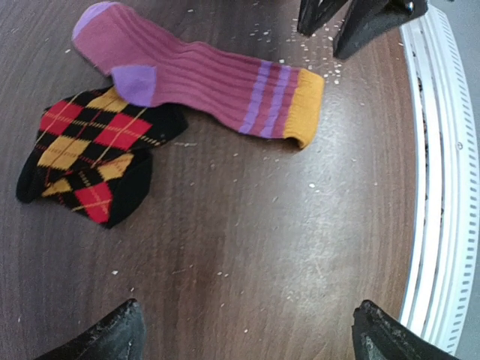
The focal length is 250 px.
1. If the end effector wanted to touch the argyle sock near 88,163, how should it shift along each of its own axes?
To get to the argyle sock near 88,163: 14.2 cm left, 2.6 cm up and 12.1 cm forward.
